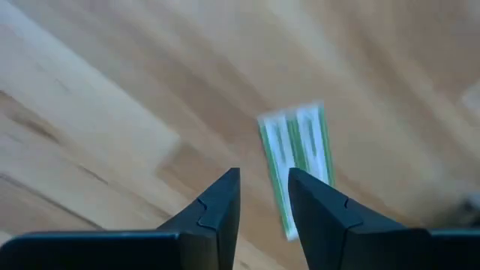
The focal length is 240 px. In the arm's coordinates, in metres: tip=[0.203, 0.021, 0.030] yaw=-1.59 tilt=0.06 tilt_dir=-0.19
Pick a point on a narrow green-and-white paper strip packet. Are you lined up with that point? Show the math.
Narrow green-and-white paper strip packet: pixel (294, 132)
Going straight down, the gripper lands at: (261, 143)
Gap right in the image ≈ 0.021 m
Gap up in the image ≈ 0.006 m
Image right, in the arm's axes = (cos(yaw), sin(yaw)) = (cos(-1.59), sin(-1.59)) = (-0.019, -1.000)
Image up, in the arm's axes = (-sin(yaw), cos(yaw)) = (1.000, -0.019)
Move = gap right · image right + gap up · image up = 0.021 · (-0.019, -1.000) + 0.006 · (1.000, -0.019) = (0.006, -0.021) m
Goal = tip + move = (0.203, 0.021) + (0.006, -0.021) = (0.209, 0.000) m
Distance to move = √(0.006² + (-0.021)²) = 0.022 m
Lined up (within 0.02 m)? 0.022 ≥ 0.02, so no
